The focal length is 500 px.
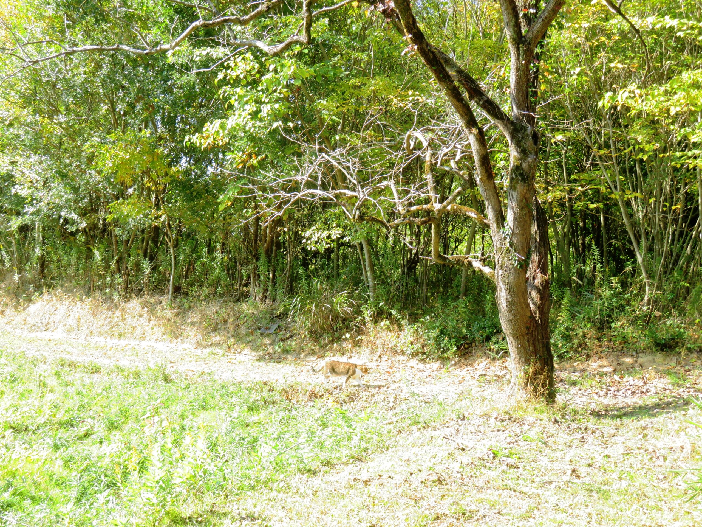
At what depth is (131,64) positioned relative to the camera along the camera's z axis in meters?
11.7

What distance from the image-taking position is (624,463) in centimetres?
402

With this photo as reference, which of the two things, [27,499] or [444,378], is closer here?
[27,499]

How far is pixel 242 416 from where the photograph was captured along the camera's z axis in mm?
5766

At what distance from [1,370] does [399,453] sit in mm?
6547

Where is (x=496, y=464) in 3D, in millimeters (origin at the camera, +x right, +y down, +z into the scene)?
(1184, 1636, 4059)

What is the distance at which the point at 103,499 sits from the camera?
3584 millimetres

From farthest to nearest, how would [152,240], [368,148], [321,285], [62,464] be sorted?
1. [152,240]
2. [321,285]
3. [368,148]
4. [62,464]

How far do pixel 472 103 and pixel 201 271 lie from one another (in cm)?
883

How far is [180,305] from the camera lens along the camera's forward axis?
43.2 ft

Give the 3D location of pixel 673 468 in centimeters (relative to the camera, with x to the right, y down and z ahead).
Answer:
(245, 156, 378)

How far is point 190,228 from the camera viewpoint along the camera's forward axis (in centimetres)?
1275

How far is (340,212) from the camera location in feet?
31.5

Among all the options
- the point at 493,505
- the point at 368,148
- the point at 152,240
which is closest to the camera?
the point at 493,505

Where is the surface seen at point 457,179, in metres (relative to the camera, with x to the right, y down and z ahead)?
(2.27, -1.79, 10.62)

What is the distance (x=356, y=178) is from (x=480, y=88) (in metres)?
2.37

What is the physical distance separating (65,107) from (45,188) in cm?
231

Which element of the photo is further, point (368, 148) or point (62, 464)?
point (368, 148)

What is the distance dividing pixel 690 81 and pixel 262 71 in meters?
6.96

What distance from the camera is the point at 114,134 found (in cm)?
1070

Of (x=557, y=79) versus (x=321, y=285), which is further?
(x=321, y=285)

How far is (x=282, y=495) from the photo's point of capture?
3648mm

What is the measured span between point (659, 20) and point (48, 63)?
493 inches
